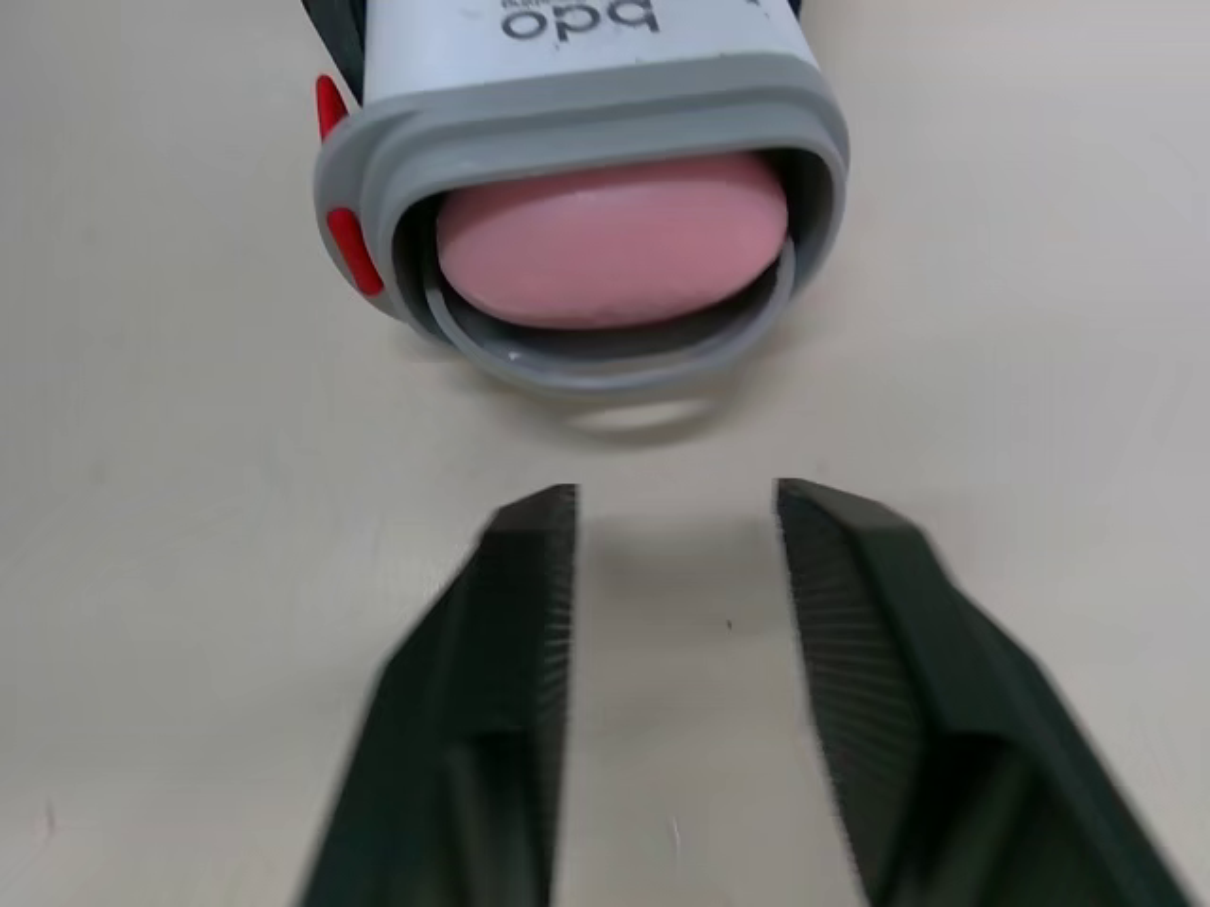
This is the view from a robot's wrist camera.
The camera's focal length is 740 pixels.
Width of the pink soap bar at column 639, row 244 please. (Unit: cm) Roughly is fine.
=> 2 cm.
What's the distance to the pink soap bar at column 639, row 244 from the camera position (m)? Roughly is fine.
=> 0.09 m.
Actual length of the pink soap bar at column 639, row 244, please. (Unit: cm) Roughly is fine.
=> 5 cm.
